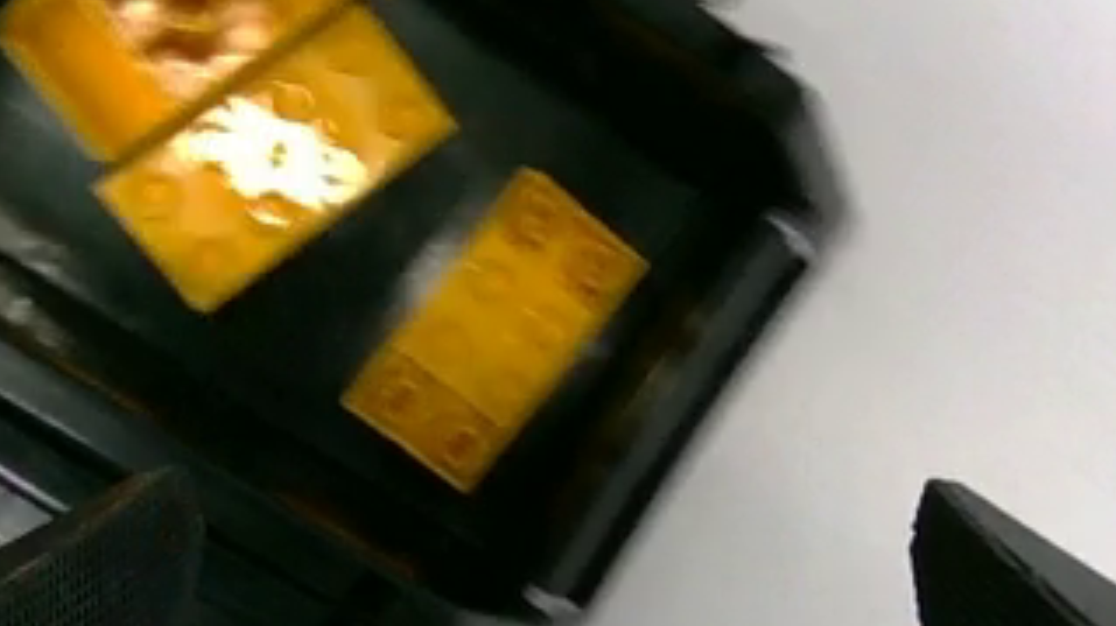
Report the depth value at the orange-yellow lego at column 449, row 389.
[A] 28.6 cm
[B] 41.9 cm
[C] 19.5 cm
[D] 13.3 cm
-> A
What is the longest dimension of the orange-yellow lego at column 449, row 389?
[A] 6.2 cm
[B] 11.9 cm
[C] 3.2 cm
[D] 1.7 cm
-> A
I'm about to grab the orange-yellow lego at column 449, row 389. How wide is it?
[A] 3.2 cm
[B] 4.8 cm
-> A
